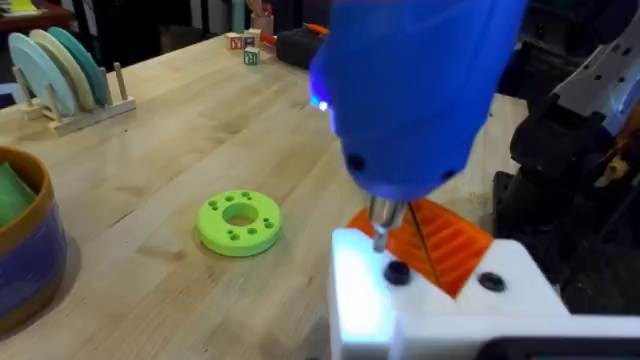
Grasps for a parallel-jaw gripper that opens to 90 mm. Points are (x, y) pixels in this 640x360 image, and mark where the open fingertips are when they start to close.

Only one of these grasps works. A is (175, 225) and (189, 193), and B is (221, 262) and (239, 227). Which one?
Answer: B

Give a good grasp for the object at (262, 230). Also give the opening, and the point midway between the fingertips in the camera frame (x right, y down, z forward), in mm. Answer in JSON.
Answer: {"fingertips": [[239, 272], [241, 222]], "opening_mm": 69, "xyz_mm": [-78, 63, 372]}

